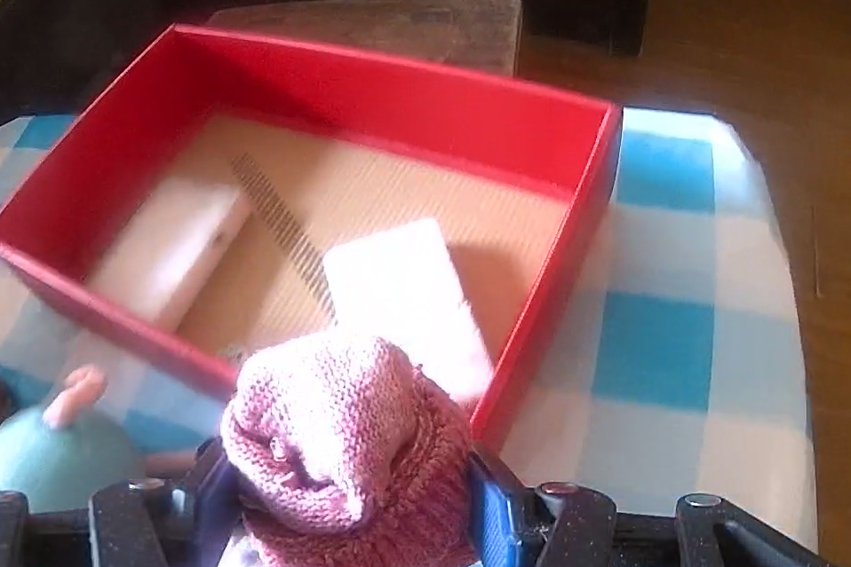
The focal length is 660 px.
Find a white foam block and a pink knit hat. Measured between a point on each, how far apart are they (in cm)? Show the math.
White foam block: pixel (176, 239), depth ≈ 35.5 cm
Pink knit hat: pixel (349, 446), depth ≈ 11.1 cm
Gap across the image ≈ 11.1 cm
Depth gap = 35.5 - 11.1 = 24.4 cm
Straight-line distance = √(gap across the image² + depth gap²) = √(11.1² + 24.4²) = 26.8 cm
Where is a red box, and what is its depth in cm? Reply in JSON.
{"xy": [536, 138], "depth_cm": 31.7}
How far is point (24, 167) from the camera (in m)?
0.46
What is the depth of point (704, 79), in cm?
71.4
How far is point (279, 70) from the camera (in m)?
0.38
